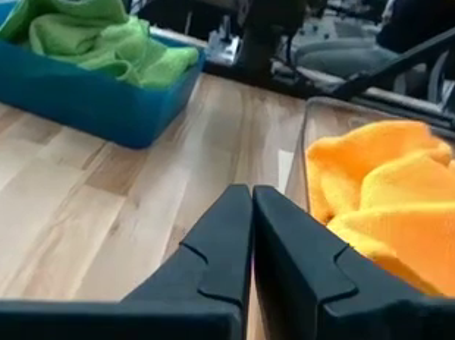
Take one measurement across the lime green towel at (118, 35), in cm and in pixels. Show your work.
True size ≈ 19.6 cm
Edges: (18, 3), (197, 61)
Size in pixels = sqrt((197 - 18)^2 + (61 - 3)^2) = 188 px
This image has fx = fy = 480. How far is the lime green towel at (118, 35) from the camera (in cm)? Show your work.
Distance = focal length * true size / size in pixels = 480 * 19.6 / 188 = 50.0 cm
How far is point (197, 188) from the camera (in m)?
0.44
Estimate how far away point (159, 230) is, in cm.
37.2
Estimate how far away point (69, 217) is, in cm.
35.9
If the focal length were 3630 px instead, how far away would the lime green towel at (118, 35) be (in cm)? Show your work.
Distance = focal length * true size / size in pixels = 3630 * 19.6 / 188 = 378.4 cm
